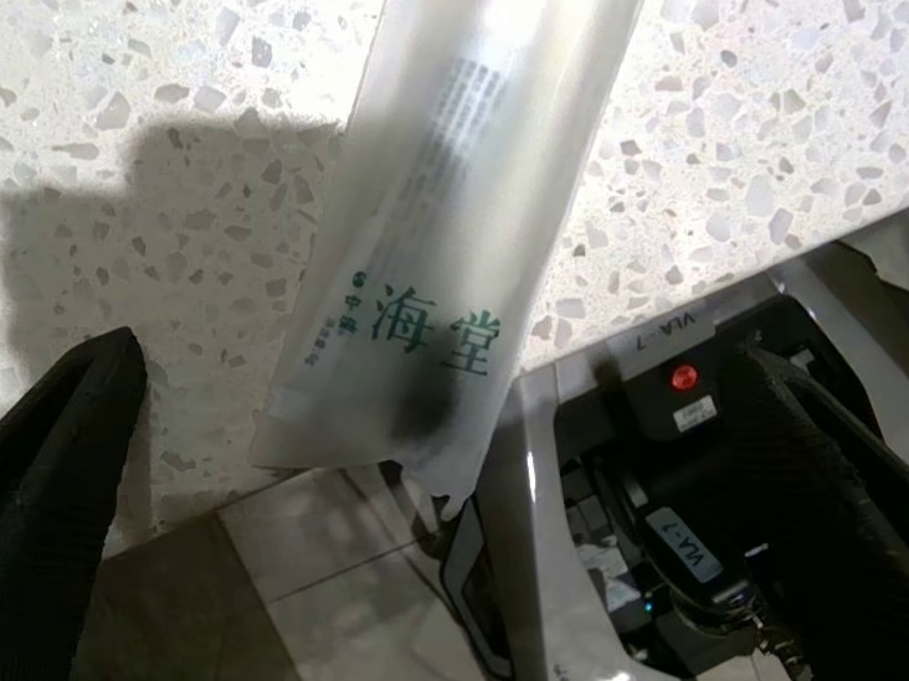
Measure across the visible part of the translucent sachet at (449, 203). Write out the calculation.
Physical span ≈ 3.5 cm
Opposite edges: (338, 166), (557, 239)
Span in pixels = √((557 - 338)² + (239 - 166)²) = 231 px
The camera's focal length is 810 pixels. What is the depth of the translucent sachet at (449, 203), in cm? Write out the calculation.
Depth = focal length · physical span / span in pixels = 810 · 3.5 / 231 = 12.3 cm
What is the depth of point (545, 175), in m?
0.11
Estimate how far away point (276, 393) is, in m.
0.13
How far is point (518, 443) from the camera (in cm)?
78.8
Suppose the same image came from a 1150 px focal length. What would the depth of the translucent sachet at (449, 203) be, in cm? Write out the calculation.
Depth = focal length · physical span / span in pixels = 1150 · 3.5 / 231 = 17.4 cm
